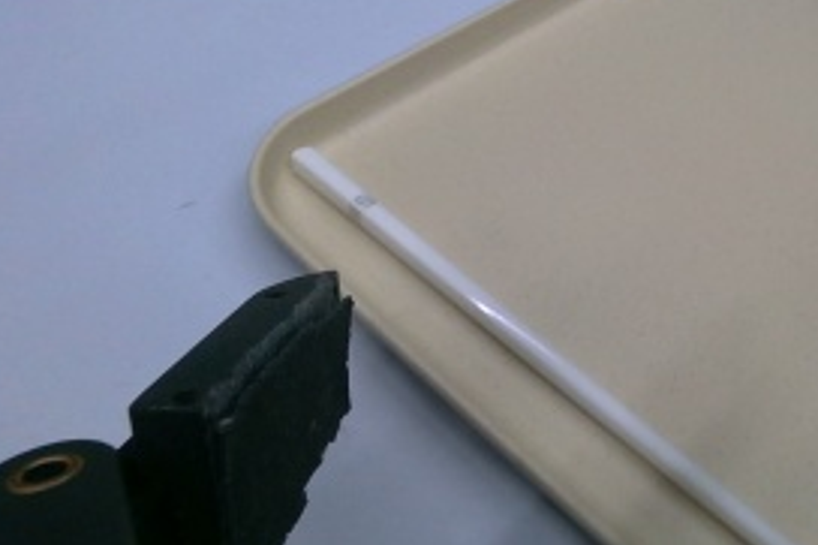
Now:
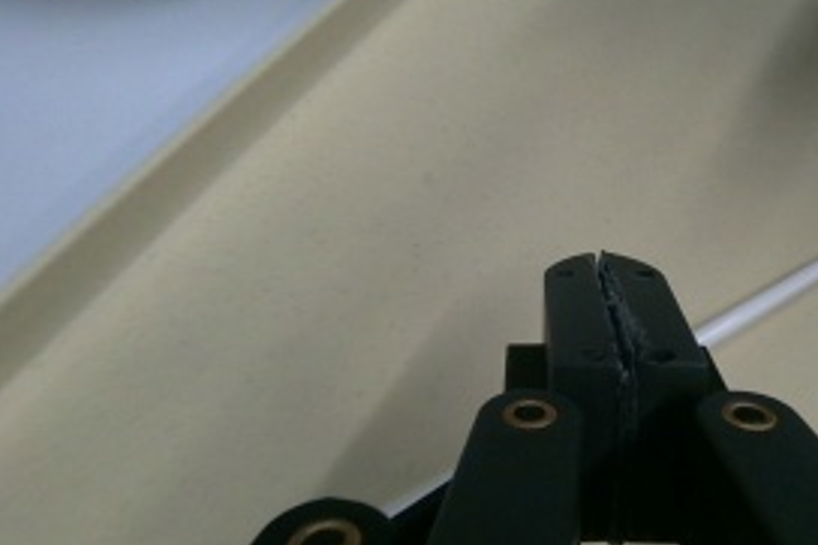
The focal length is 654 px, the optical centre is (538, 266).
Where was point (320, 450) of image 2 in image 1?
[673, 79]
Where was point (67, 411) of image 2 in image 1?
[550, 43]
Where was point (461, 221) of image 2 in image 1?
[751, 13]
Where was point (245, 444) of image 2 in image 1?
[635, 70]
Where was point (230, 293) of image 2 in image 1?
[626, 18]
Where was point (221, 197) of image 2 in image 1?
out of view
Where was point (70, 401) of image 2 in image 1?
[552, 41]
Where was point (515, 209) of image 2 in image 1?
[784, 13]
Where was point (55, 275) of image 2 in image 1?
out of view
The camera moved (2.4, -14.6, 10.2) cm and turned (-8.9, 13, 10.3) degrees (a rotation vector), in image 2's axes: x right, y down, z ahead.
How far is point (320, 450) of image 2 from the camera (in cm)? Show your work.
In image 1: (673, 79)
Lens distortion: small
With the camera's turn undone = (673, 79) rotated by (8.9, -13, -10.3) degrees = (480, -42)
Disparity in y = -42 - 450 = -492 px
Pixels from centre = -42 - 266 = -308 px
Depth = (focal length * move down - pixels from centre * move ahead) / disparity = (654 * (-14.6) - (-308) * 10.2) / (-492) = (-9548.4 - (-3141.6)) / (-492) = -6406.8 / (-492) = 13.0 cm
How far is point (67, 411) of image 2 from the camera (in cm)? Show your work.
In image 1: (550, 43)
Lens distortion: small
With the camera's turn undone = (550, 43) rotated by (8.9, -13, -10.3) degrees = (341, -71)
Disparity in y = -71 - 411 = -482 px
Pixels from centre = -71 - 266 = -337 px
Depth = (focal length * move down - pixels from centre * move ahead) / disparity = (654 * (-14.6) - (-337) * 10.2) / (-482) = (-9548.4 - (-3437.4)) / (-482) = -6111 / (-482) = 12.7 cm
